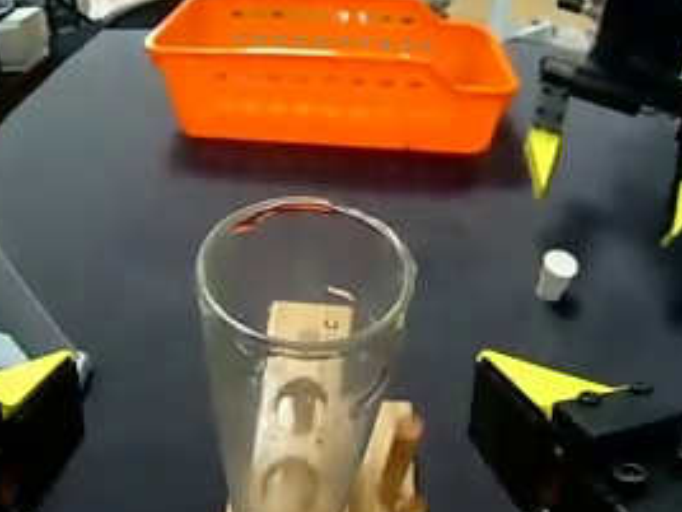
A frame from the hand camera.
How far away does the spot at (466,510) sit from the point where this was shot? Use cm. 22.8 centimetres.
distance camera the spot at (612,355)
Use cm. 29.1 centimetres.
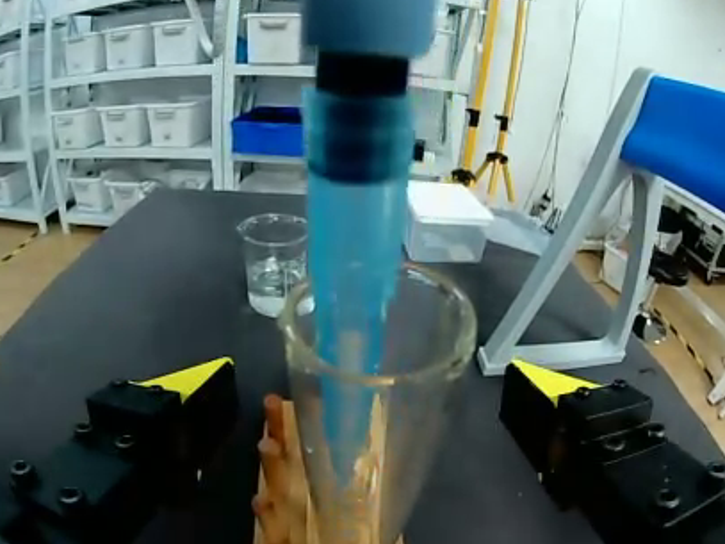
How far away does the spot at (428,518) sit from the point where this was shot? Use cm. 19.6 centimetres.
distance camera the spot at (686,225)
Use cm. 217.0 centimetres.
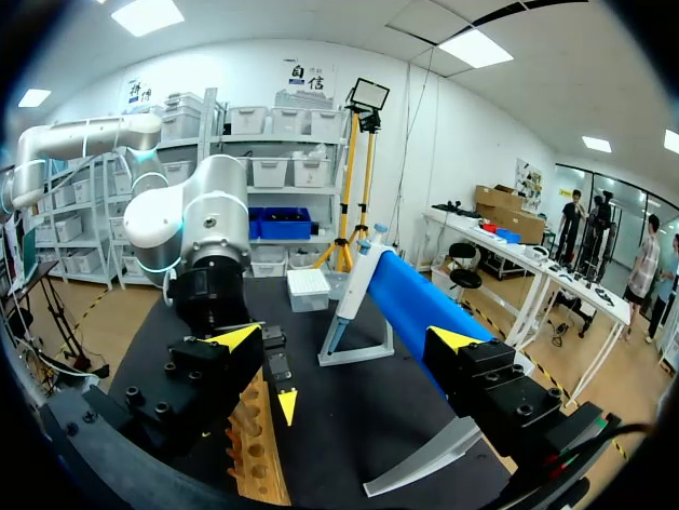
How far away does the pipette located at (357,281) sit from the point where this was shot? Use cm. 31.2 centimetres.
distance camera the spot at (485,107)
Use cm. 235.8 centimetres.
